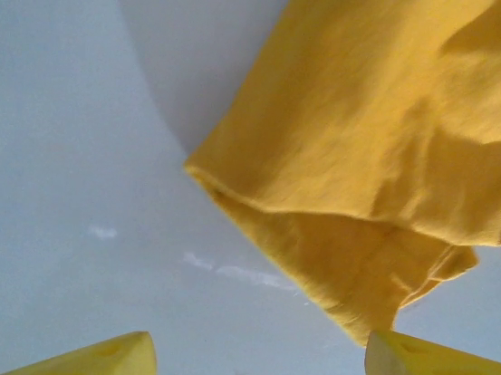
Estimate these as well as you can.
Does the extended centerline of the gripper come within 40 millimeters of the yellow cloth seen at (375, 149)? no
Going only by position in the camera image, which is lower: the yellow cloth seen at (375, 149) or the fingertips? the fingertips
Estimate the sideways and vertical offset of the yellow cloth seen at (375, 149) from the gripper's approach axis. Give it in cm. right: 3.8 centimeters / up: 4.1 centimeters
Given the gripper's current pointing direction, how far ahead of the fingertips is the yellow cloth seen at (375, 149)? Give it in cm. ~4.6 centimeters
